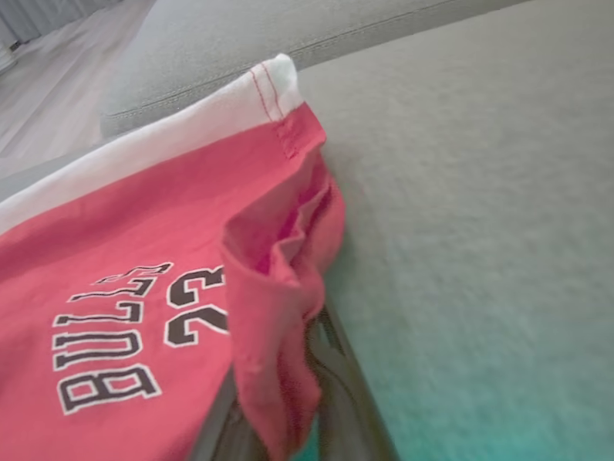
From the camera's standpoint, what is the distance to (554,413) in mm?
83

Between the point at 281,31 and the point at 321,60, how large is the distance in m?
0.057

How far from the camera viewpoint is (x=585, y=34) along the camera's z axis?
0.197 meters

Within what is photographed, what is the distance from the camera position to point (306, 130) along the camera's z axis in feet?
0.511

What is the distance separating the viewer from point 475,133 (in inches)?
6.18

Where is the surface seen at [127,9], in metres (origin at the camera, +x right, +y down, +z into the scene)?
(-1.275, -1.565, 2.769)

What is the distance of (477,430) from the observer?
8.4 cm

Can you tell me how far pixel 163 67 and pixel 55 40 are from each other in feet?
10.479

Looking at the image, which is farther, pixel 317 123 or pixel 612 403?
pixel 317 123

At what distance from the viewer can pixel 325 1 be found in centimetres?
42.6

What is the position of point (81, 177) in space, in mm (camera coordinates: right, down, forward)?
(-95, -22, 158)

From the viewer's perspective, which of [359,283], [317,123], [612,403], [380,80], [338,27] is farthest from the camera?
[338,27]

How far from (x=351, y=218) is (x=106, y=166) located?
0.104 m

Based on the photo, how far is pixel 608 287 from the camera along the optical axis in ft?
0.328

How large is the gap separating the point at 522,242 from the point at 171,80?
1.387 feet

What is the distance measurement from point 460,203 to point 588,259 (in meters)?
0.040

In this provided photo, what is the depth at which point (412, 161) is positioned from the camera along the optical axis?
0.504ft

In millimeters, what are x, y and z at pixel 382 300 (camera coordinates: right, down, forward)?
(23, 21, 113)

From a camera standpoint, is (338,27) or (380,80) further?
(338,27)

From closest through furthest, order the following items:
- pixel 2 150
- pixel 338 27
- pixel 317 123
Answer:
1. pixel 317 123
2. pixel 338 27
3. pixel 2 150

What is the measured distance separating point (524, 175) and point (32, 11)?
412.0cm

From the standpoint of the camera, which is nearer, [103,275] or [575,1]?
[103,275]

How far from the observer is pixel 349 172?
159mm
